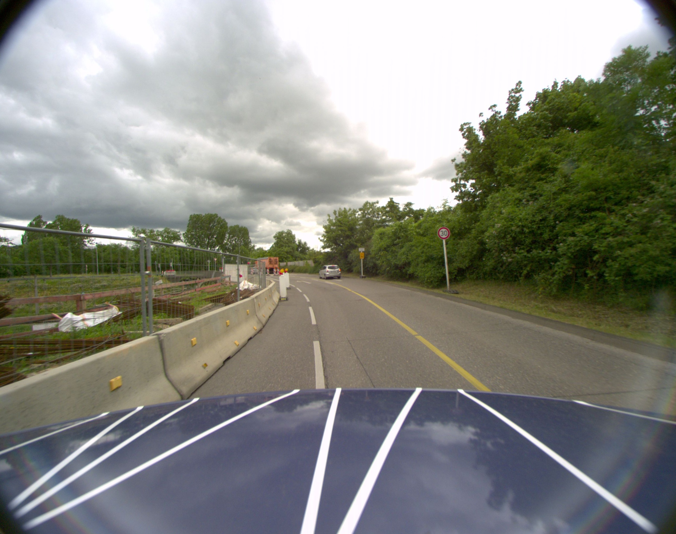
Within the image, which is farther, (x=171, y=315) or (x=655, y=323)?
(x=171, y=315)

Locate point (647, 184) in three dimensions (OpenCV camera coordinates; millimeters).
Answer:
(7491, -2062, 5769)

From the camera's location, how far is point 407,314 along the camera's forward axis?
25.7 feet

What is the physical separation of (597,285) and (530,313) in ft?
5.99

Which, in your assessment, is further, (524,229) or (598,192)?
(524,229)

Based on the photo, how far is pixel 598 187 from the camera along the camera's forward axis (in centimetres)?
597

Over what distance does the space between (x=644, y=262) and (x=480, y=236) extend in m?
5.88

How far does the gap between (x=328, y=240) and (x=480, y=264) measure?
23643 millimetres

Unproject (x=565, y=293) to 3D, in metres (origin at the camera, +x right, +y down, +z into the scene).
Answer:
(6.99, 0.75, 7.35)

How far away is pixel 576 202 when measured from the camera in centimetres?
646

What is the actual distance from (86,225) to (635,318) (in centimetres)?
11591

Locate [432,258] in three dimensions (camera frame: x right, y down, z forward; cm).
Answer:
(536, -67, 1374)

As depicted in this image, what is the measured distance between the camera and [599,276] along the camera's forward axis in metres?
5.98

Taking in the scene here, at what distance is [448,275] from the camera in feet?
44.2

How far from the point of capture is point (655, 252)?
474 cm

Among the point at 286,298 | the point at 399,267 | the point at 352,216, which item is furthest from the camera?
the point at 352,216

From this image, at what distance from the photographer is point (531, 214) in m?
7.49

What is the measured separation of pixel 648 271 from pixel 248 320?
8.46 metres

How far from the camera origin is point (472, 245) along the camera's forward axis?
10662mm

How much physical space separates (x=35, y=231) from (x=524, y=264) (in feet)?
361

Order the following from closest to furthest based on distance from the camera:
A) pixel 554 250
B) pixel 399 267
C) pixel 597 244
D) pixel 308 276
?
pixel 597 244, pixel 554 250, pixel 399 267, pixel 308 276

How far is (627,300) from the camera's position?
5.53 metres
